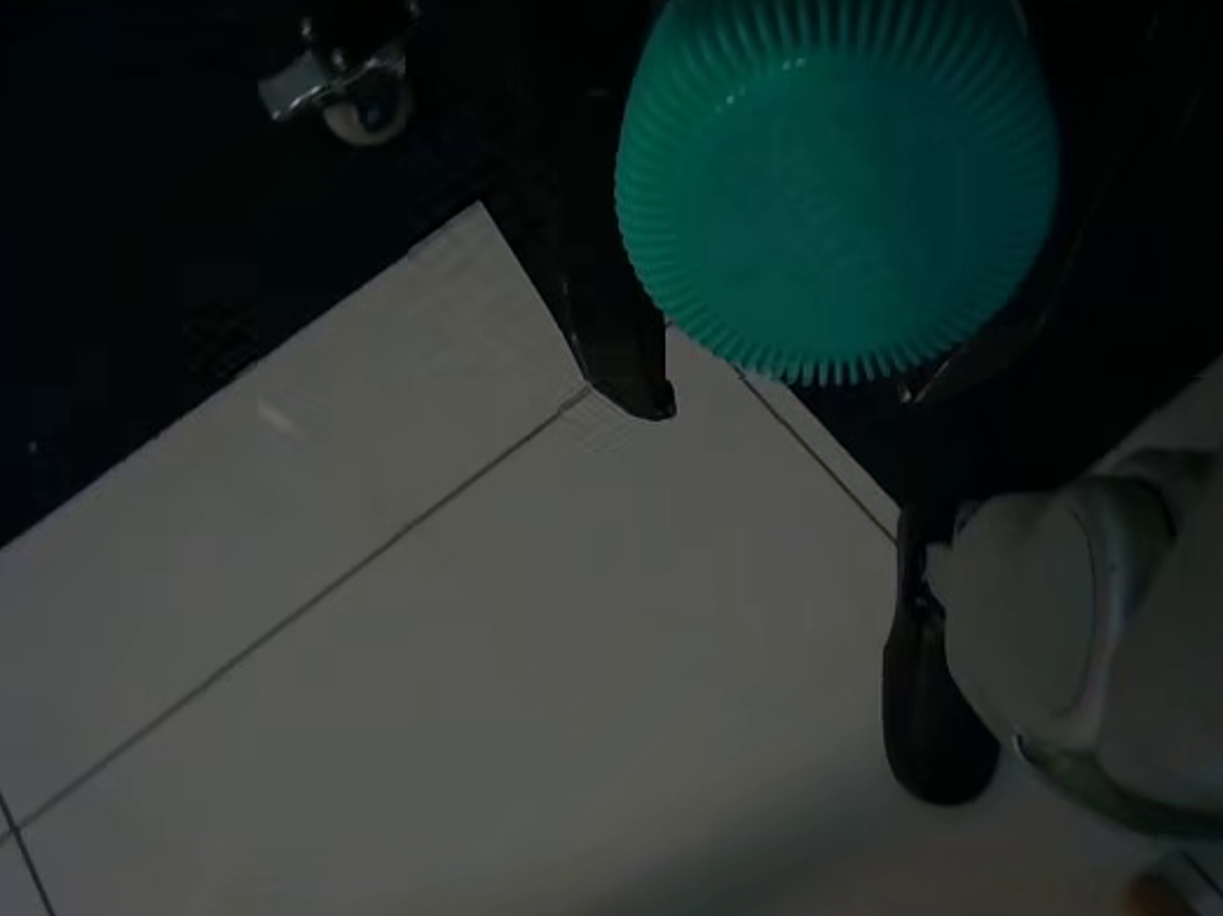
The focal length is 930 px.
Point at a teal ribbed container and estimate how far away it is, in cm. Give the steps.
Location: (835, 174)
Opposite edges: (619, 155), (1055, 155)
Span in pixels = 1055 - 619 = 436 px
Real span ~ 3.0 cm
Depth = focal length * real span / span in pixels = 930 * 3.0 / 436 = 6.4 cm
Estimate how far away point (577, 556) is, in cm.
66.2
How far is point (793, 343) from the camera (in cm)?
7.3
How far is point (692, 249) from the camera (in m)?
0.07
